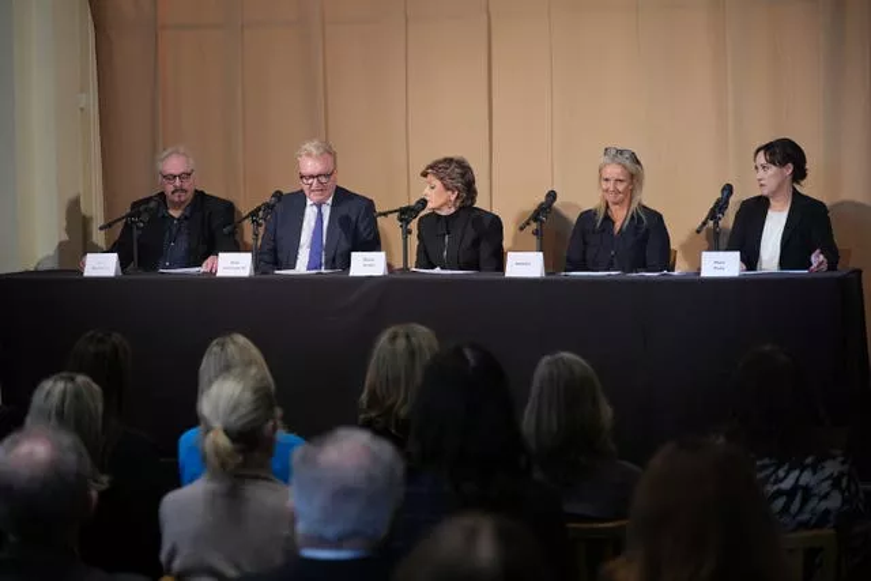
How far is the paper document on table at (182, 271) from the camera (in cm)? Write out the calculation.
Edges: (158, 272), (201, 270)
Real size across the view ≈ 16.7 cm
Size in pixels = √((201 - 158)² + (272 - 270)²) = 43 px
Focal length ≈ 2480 px
Distance = focal length × real size / size in pixels = 2480 × 16.7 / 43 = 963.2 cm
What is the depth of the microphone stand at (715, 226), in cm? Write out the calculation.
Edges: (719, 197), (712, 249)
Real size across the view ≈ 18.8 cm
Size in pixels = √((719 - 712)² + (249 - 197)²) = 52 px
Distance = focal length × real size / size in pixels = 2480 × 18.8 / 52 = 896.6 cm
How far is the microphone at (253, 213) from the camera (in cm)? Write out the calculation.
Edges: (226, 232), (282, 191)
Real size across the view ≈ 26.8 cm
Size in pixels = √((282 - 226)² + (232 - 191)²) = 69 px
Distance = focal length × real size / size in pixels = 2480 × 26.8 / 69 = 963.2 cm
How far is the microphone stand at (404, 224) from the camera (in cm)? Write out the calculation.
Edges: (403, 205), (403, 270)
Real size across the view ≈ 24.0 cm
Size in pixels = 270 - 205 = 65 px
Distance = focal length × real size / size in pixels = 2480 × 24.0 / 65 = 915.7 cm
